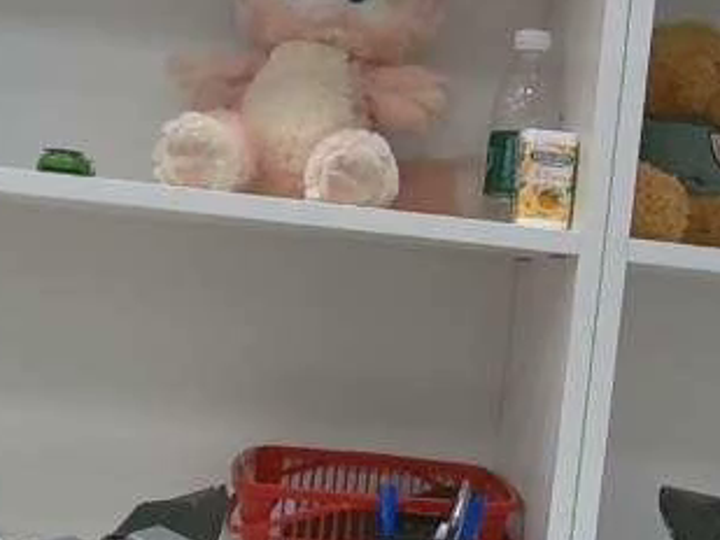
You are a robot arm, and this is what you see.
Query: For this image, determine the depth of the pink plush bear at (301, 73). Give it in inches. Round it.
Result: 31
Query: I'm trying to figure out if the surface at (700, 129) or the tiny green toy car at (66, 161) is closer to the camera. Which?
Result: tiny green toy car at (66, 161)
Query: Is it the surface at (499, 464) or the surface at (357, 203) that's closer to the camera?
Result: surface at (357, 203)
